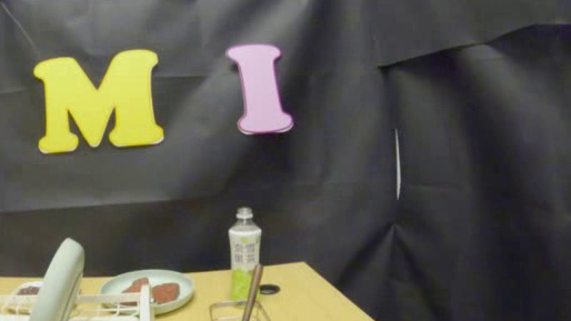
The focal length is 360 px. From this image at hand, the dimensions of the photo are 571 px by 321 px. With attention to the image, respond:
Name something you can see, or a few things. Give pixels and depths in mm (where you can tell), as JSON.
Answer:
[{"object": "spoon", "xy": [251, 298], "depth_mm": 441}, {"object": "plate", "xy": [54, 294]}]

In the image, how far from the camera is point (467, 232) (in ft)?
2.80

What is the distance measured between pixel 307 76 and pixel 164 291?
2.548ft

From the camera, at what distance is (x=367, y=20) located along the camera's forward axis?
1116 millimetres

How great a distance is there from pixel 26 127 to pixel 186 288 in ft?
2.10

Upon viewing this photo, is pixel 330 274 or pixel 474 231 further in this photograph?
pixel 330 274

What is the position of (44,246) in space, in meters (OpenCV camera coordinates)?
(-0.627, 0.255, 0.766)

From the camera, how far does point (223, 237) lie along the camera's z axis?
3.098 feet

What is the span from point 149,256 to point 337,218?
0.56m

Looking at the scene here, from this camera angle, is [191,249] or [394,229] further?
[394,229]

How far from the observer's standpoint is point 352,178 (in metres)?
1.07

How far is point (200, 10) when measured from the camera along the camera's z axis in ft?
3.14

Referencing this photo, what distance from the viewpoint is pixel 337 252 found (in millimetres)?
1045

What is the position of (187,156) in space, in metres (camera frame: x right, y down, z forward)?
(-0.257, -0.015, 0.920)

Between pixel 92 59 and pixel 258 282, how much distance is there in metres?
0.79

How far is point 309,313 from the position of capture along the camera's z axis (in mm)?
573

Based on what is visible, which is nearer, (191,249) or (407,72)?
(191,249)

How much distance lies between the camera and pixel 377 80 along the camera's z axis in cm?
111.2
